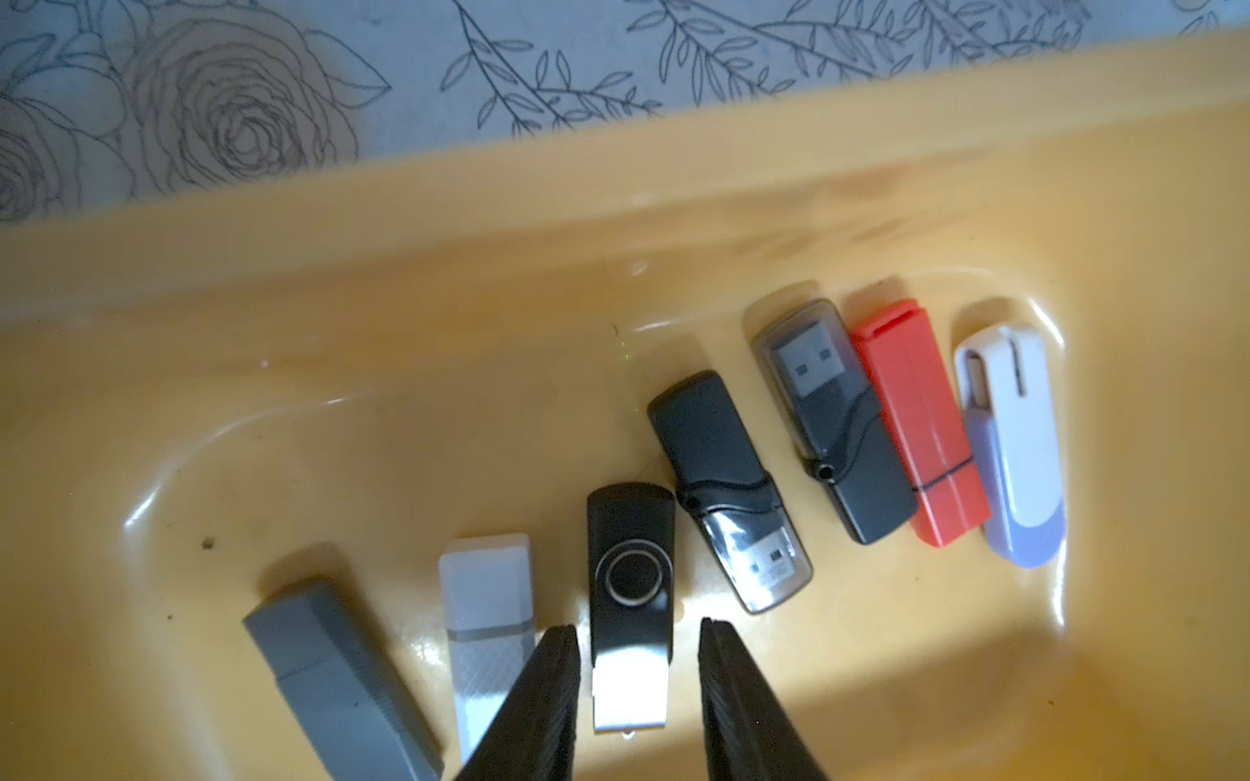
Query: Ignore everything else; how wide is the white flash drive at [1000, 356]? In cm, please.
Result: 2.1 centimetres
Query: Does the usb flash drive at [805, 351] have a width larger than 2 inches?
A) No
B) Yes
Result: A
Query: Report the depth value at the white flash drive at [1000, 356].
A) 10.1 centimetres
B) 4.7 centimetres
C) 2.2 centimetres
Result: A
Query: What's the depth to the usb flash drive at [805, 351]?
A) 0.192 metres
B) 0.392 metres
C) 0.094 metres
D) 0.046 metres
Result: C
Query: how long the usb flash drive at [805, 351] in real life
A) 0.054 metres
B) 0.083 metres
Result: A
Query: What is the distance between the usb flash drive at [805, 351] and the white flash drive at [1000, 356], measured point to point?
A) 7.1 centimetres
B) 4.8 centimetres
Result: B
